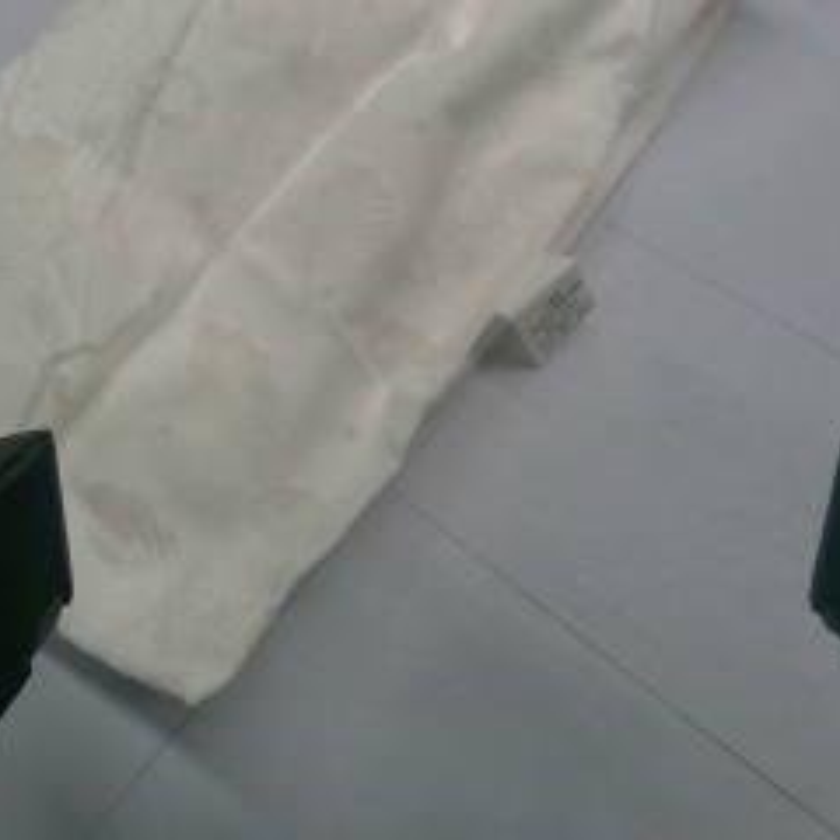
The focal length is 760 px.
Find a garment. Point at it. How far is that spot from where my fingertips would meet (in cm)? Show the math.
Where the fingertips would meet: pixel (426, 463), depth ≈ 11.2 cm
Garment: pixel (190, 253), depth ≈ 16.6 cm
Forward = object depth - fingertip depth = 16.6 - 11.2 = 5.4 cm
Right of the fingertips ≈ -4.7 cm
Down from the fingertips ≈ -4.3 cm
Straight-line distance = √(forward² + right² + down²) = √(5.4² + (-4.7)² + (-4.3)²) = 8.4 cm
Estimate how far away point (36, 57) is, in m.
0.165
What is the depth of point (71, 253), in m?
0.158
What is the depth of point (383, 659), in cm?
15.6
